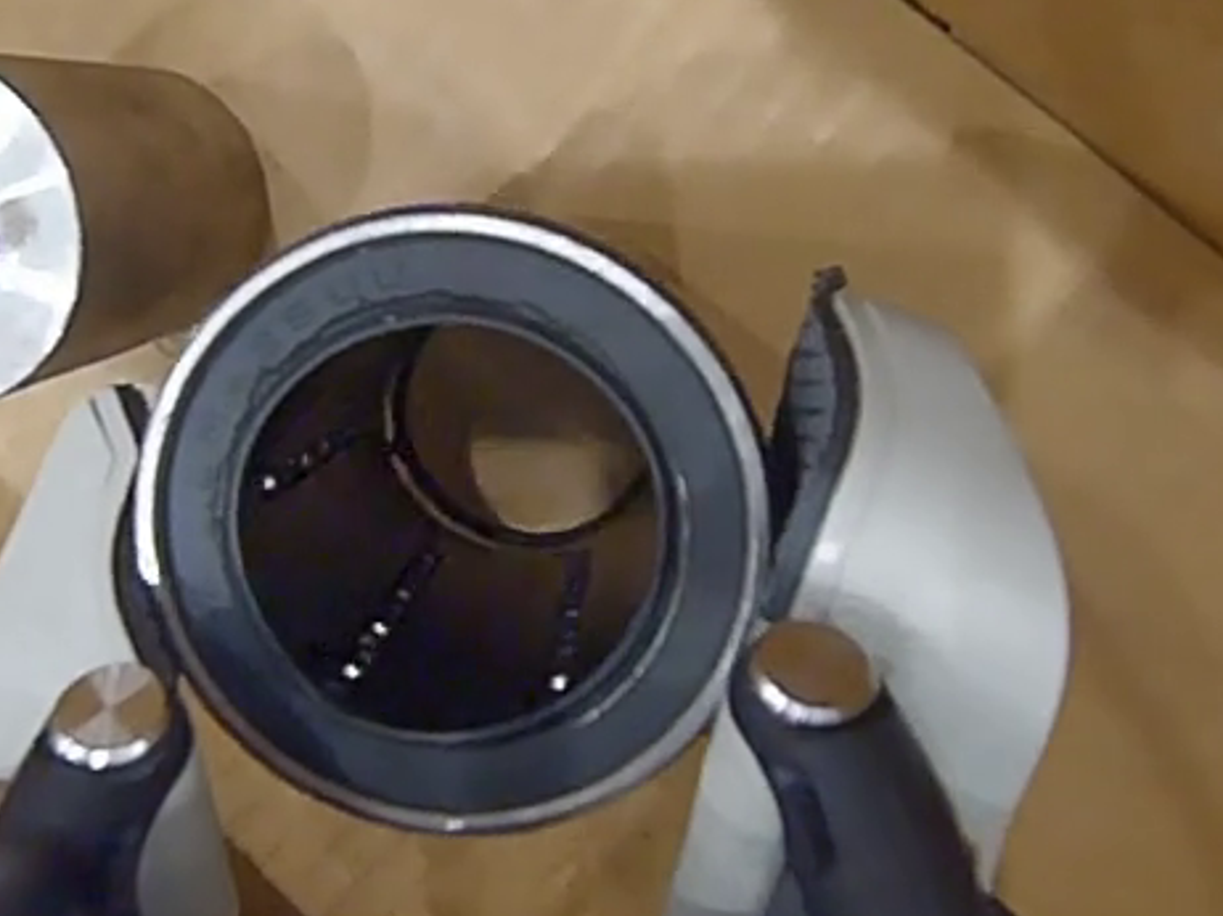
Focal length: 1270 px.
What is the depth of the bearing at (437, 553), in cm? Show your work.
Actual span ~ 4.8 cm
Endpoints: (326, 800), (579, 238)
Span in the image = sqrt((579 - 326)**2 + (800 - 238)**2) = 616 px
Distance = focal length * actual span / span in the image = 1270 * 4.8 / 616 = 9.9 cm
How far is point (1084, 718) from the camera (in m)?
0.162
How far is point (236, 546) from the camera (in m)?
0.103
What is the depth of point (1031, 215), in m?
0.153
